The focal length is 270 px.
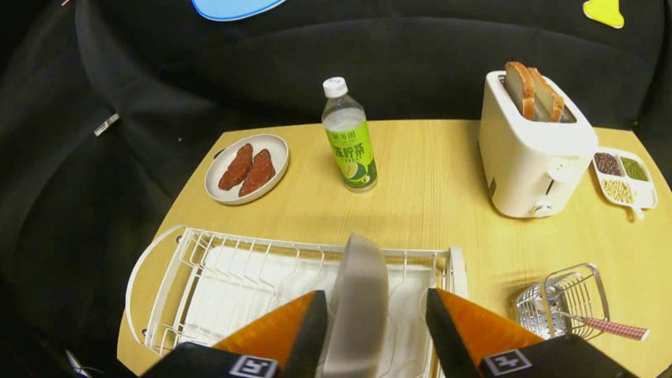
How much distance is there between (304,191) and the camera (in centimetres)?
48.1

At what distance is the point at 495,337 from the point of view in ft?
0.248

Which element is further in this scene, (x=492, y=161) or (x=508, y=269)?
(x=492, y=161)

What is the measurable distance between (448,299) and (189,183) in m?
0.648

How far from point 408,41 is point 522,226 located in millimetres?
438

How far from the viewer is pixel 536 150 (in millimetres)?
228

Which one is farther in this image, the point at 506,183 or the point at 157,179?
the point at 157,179

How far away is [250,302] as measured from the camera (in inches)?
13.26

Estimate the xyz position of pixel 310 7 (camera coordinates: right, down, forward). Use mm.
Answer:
(-67, -401, 407)

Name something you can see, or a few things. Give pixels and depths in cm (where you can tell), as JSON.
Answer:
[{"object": "wooden table", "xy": [435, 207], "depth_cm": 39.2}, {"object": "white wire dish rack", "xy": [196, 273]}, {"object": "red-and-white checked handle", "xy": [612, 327]}, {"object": "grey plate", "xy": [356, 324]}, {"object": "green-labelled bottle", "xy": [349, 140], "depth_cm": 35.6}, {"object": "small wire basket", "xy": [560, 301]}]

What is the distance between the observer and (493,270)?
0.291 meters

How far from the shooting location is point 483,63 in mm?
445

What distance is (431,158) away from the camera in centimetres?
46.7

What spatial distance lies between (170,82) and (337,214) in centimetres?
63.7

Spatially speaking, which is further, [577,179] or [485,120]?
[485,120]

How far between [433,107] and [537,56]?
0.951 feet

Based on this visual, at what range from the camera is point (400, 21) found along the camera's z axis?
408 millimetres

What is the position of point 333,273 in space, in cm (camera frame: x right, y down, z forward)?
(-0.7, 12.9, 34.3)
